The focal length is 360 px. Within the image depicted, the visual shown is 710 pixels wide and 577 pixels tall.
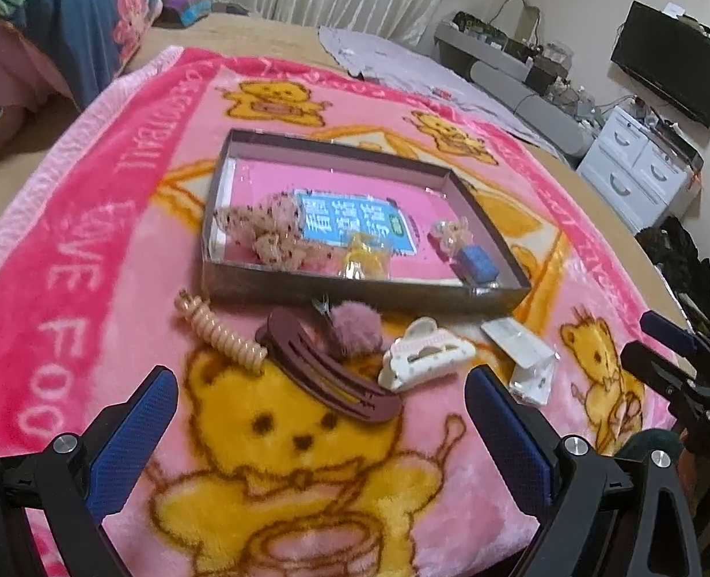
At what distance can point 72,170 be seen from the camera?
0.284 meters

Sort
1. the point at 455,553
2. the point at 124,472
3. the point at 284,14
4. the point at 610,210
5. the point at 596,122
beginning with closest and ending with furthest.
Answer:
the point at 124,472 < the point at 455,553 < the point at 610,210 < the point at 596,122 < the point at 284,14

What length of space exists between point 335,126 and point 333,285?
0.372m

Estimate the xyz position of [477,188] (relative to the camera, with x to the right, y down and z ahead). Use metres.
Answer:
(0.203, -0.161, 0.544)

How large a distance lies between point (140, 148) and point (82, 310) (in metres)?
0.246

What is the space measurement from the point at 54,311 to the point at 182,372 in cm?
11.3

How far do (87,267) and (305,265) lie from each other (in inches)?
7.02

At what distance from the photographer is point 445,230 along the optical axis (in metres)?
0.365

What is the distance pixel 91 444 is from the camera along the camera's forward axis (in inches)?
2.31

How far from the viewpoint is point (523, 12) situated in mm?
2065

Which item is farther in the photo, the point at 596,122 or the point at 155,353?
the point at 596,122

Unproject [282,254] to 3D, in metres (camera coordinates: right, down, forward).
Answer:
(-0.052, -0.025, 0.251)

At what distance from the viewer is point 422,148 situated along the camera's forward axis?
0.583 metres

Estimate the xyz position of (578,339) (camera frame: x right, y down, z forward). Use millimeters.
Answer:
(268, 62, 359)

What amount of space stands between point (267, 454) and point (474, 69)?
272.7cm

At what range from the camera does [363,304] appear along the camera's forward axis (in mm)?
257

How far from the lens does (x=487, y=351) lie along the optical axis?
0.298 m

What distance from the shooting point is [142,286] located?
0.230 metres

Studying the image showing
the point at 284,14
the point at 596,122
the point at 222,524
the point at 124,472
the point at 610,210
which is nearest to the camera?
the point at 124,472

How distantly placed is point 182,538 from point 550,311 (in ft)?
1.364

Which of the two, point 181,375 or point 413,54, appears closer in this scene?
point 181,375

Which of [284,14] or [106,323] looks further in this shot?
[284,14]

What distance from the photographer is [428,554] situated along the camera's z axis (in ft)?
0.613
